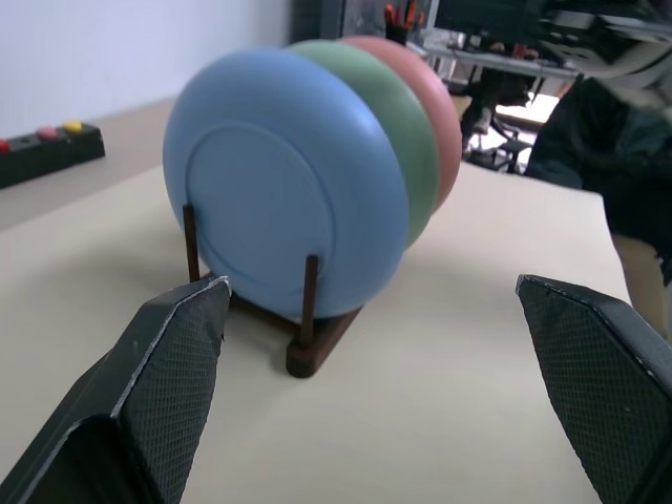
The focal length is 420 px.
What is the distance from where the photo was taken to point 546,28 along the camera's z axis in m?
0.231

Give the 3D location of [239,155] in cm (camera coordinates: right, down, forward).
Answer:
(-5.8, -6.0, 25.2)

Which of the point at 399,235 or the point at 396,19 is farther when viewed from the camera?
the point at 396,19

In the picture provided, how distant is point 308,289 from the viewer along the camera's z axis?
0.882 feet

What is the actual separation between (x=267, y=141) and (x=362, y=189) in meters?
0.061

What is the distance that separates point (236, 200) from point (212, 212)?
1.08 inches

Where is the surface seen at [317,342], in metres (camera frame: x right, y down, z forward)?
(-0.012, 0.062, 0.292)

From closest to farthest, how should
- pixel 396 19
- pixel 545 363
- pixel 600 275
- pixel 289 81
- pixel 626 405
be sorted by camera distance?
1. pixel 626 405
2. pixel 545 363
3. pixel 289 81
4. pixel 600 275
5. pixel 396 19

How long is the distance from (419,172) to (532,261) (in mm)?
232

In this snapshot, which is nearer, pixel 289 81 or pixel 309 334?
pixel 289 81

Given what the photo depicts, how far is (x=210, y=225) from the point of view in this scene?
29.7 centimetres

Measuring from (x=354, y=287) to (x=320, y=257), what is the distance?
0.099 ft

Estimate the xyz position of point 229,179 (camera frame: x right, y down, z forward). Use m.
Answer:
(-0.067, -0.048, 0.265)

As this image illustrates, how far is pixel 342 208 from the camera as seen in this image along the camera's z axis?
0.241 m

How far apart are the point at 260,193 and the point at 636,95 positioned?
0.889 ft

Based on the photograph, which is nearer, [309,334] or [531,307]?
[531,307]

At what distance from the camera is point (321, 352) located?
0.287m

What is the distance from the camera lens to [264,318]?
0.321 metres

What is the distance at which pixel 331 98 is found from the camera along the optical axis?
0.225 meters

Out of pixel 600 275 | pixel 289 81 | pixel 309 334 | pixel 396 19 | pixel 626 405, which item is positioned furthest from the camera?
pixel 396 19

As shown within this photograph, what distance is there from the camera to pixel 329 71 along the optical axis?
0.237 meters

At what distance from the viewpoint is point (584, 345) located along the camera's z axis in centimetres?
7.5

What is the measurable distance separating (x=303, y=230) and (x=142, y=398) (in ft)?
0.657
